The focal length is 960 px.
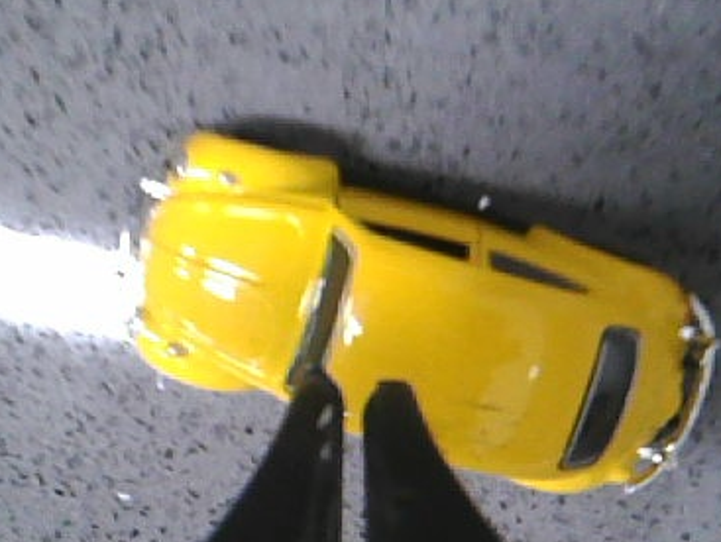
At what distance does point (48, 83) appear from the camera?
19.3 centimetres

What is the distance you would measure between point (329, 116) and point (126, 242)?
49mm

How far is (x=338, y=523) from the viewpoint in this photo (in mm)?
85

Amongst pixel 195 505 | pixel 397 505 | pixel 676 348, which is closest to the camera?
pixel 397 505

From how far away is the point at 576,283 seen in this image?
16.9 cm

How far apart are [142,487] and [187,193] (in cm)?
6.7

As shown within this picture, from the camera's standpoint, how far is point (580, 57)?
0.189 m

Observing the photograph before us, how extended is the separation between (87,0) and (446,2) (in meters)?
0.073

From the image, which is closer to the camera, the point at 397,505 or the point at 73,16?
the point at 397,505

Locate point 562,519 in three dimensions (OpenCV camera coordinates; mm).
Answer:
(42, 51, 204)

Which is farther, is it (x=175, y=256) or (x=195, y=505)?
(x=195, y=505)

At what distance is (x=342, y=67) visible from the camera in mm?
191

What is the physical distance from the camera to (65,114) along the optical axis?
19.4cm

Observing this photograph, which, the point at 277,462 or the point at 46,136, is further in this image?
the point at 46,136

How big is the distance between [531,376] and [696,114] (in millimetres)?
68

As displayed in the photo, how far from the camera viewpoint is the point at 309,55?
0.191 m

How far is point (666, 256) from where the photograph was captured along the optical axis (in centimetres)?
19.5

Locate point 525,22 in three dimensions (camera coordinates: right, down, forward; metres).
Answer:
(0.033, -0.049, 0.189)

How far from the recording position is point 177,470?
0.673 feet

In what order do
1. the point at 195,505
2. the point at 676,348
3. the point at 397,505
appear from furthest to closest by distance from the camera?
the point at 195,505 > the point at 676,348 > the point at 397,505

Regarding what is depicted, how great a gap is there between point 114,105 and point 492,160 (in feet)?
0.254

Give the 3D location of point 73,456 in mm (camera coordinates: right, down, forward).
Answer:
(-60, 39, 205)
